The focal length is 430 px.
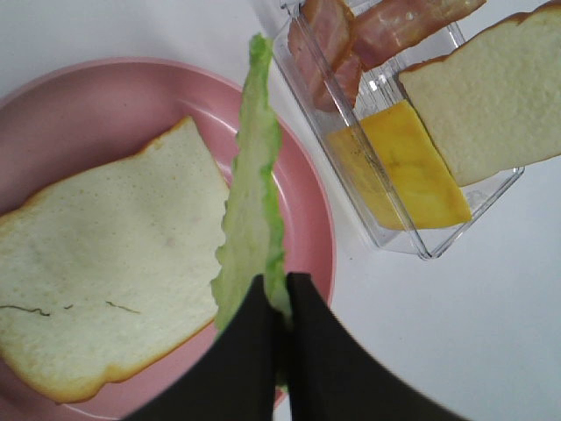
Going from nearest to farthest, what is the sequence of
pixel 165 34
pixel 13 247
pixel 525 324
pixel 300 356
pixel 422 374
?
pixel 300 356, pixel 13 247, pixel 165 34, pixel 422 374, pixel 525 324

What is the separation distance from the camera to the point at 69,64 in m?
0.244

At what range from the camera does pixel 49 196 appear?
212 millimetres

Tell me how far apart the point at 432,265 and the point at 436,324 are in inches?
1.81

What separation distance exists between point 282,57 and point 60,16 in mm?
140

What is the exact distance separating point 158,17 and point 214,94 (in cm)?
6.2

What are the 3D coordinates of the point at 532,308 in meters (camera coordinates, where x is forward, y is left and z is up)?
(0.399, -0.232, -0.107)

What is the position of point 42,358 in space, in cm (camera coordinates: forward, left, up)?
(19.7, 10.7, -7.5)

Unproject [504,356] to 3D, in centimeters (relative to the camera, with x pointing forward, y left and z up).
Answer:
(37.3, -19.3, -14.1)

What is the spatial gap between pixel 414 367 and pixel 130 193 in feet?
0.800

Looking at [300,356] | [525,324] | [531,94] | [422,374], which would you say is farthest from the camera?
[525,324]

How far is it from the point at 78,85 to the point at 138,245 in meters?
0.087

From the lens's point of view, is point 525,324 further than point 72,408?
Yes

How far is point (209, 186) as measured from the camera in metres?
0.249

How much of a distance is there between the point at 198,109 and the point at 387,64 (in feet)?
0.568

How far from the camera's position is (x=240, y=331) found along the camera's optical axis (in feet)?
0.284

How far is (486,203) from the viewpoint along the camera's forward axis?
316 millimetres

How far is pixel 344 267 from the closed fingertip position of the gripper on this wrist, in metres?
0.198

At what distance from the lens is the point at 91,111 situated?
0.776 feet

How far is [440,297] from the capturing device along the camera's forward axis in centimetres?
34.9

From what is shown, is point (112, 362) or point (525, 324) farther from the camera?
point (525, 324)

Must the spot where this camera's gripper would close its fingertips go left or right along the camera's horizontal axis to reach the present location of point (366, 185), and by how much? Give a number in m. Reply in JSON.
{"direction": "right", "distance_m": 0.060}

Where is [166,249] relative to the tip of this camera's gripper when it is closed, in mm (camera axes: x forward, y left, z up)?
(110, 59, 1)

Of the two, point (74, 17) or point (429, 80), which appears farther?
point (429, 80)

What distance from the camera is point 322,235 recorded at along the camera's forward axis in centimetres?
27.6

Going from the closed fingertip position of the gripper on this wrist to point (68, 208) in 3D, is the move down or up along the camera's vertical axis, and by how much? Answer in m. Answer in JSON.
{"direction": "up", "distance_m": 0.023}

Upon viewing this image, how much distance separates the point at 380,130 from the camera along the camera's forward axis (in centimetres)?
26.2
